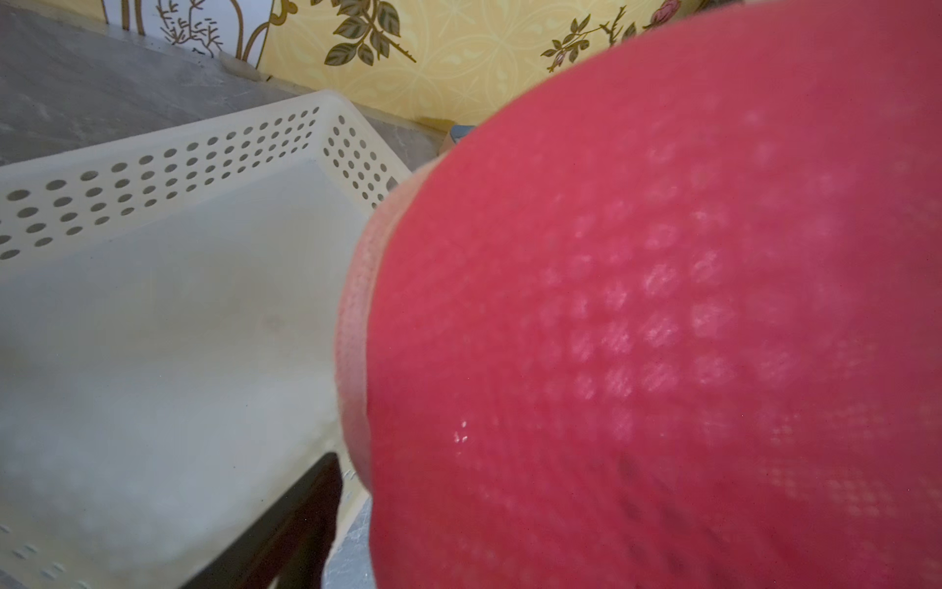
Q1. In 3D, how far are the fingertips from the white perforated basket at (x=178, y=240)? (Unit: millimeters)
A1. The white perforated basket at (x=178, y=240) is located 305 millimeters from the end effector's fingertips.

